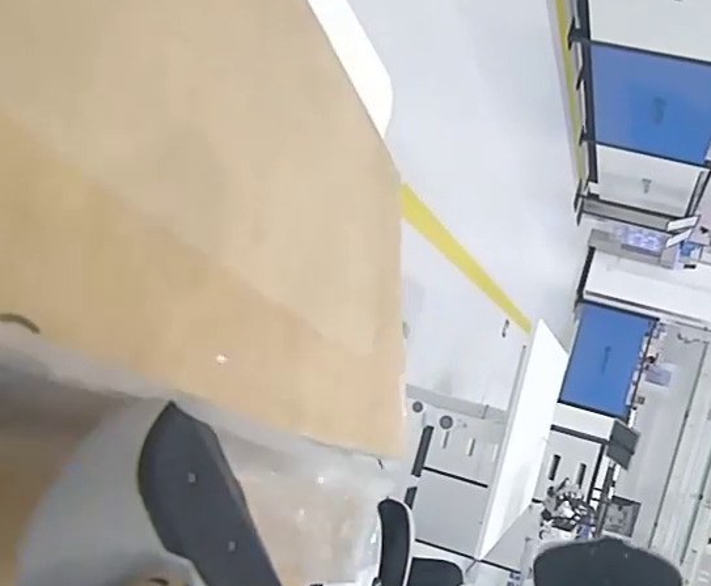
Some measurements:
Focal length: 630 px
Give an estimate of the distance between the surface at x=468, y=499 and the surface at x=633, y=338. ~5.12 metres
What's the distance from my viewpoint to the surface at x=639, y=49? ~3.74 metres
what depth is the surface at x=633, y=338 at ~7.21 metres
Is the surface at x=703, y=135 or the surface at x=468, y=499 the nearer one? the surface at x=468, y=499
Is the camera closer to the surface at x=490, y=305 than to the surface at x=596, y=395? Yes or no? yes
What's the straight distance from the surface at x=596, y=395 over to the surface at x=703, y=135? ~3.77 metres
Tell me the distance from the camera to the surface at x=487, y=20. ~2.62 metres
